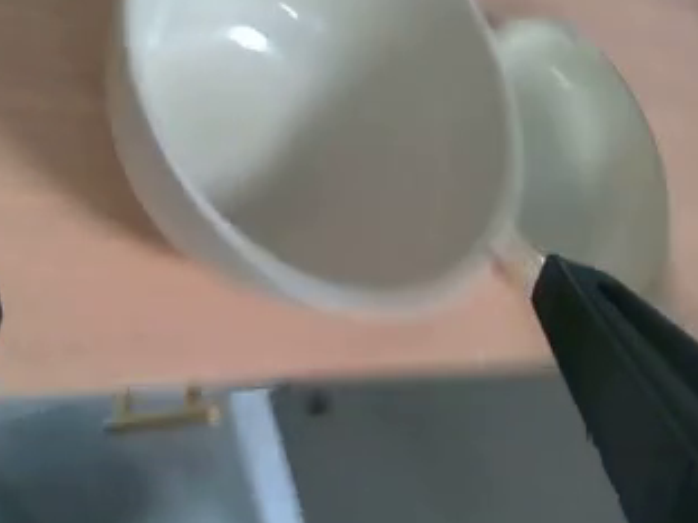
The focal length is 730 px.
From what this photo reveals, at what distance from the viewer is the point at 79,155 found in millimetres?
227

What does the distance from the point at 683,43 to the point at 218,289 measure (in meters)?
0.435

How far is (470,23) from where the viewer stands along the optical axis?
265 millimetres

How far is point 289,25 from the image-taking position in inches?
10.73

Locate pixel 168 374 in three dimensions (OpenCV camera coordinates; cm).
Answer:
(-5.8, 3.6, 22.6)

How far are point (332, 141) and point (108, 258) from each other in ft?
0.330

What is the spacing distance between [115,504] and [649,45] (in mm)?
809

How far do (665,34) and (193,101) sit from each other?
0.393m

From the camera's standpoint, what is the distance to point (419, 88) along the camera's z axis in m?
0.278

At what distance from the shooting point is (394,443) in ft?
2.759

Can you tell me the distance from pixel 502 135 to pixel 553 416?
1.575 feet

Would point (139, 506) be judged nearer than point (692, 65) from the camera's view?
No

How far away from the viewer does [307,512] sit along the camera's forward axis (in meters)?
0.981

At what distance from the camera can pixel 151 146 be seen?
0.183 m

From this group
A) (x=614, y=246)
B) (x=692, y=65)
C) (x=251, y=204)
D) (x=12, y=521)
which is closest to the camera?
(x=251, y=204)

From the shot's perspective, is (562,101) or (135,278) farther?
(562,101)

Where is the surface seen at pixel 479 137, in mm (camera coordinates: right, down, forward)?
(44, -43, 270)

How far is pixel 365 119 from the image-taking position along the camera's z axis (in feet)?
0.928

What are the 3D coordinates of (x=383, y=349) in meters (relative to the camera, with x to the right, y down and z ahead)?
(0.012, 0.035, 0.290)

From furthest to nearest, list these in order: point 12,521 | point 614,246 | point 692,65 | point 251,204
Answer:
point 12,521
point 692,65
point 614,246
point 251,204

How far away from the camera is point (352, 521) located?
91.3 centimetres

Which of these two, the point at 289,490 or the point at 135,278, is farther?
the point at 289,490
